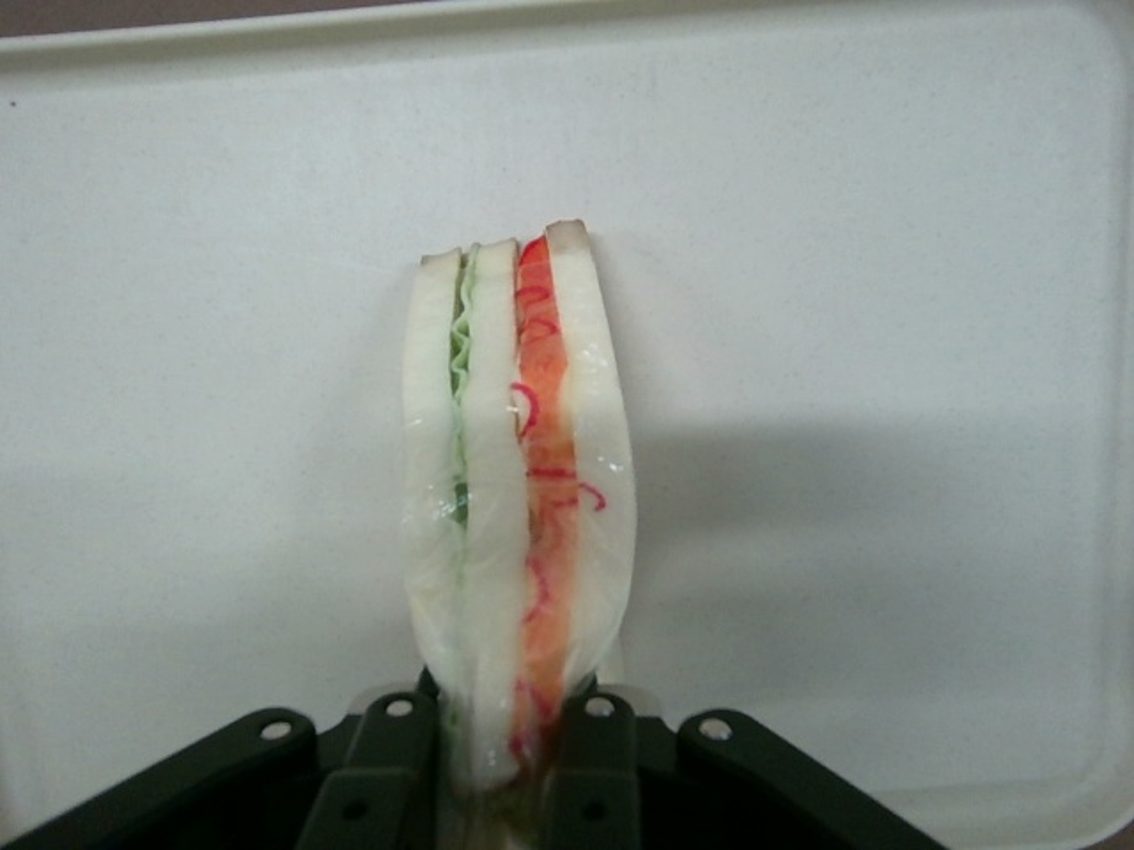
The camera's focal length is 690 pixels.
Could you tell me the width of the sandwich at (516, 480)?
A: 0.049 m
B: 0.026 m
A: 0.049 m
